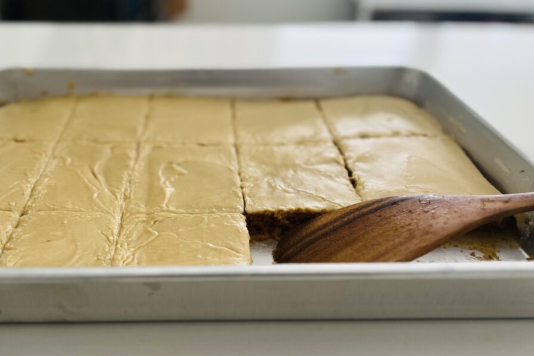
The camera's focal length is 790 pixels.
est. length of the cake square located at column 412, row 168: 10 cm
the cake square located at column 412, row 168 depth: 50 cm
